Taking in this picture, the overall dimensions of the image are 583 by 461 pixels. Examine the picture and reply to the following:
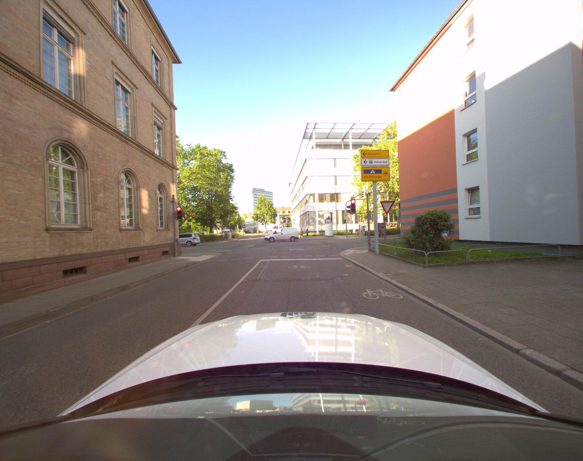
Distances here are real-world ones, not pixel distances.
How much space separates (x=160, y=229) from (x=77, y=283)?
5985 millimetres

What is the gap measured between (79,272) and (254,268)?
5903 millimetres

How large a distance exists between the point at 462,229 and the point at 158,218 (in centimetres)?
1714

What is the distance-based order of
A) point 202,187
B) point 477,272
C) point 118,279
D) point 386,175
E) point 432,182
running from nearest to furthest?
point 477,272 → point 118,279 → point 386,175 → point 432,182 → point 202,187

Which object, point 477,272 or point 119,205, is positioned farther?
point 119,205

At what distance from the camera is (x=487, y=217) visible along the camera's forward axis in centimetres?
1024

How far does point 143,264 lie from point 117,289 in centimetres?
484

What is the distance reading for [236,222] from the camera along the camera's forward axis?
5667cm

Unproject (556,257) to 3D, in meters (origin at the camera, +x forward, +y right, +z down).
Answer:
(7.43, 8.88, 0.94)

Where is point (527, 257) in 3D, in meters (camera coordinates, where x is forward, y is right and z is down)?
(7.46, 7.93, 0.95)

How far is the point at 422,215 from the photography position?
28.6 feet

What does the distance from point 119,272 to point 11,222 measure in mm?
3817

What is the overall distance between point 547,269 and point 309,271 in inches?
269

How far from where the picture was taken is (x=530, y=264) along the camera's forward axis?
6.85m

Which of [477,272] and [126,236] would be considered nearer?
[477,272]

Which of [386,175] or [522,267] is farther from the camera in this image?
[386,175]

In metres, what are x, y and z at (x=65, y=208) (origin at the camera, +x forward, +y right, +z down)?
(7.22, -7.62, -0.69)

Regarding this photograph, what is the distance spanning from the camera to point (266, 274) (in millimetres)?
7561

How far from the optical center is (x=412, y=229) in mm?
9475

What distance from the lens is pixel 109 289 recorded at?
631cm

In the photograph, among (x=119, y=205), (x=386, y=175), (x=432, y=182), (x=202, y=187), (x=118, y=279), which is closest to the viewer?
(x=118, y=279)

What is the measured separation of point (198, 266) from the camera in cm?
1080

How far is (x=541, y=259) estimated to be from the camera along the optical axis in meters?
7.45
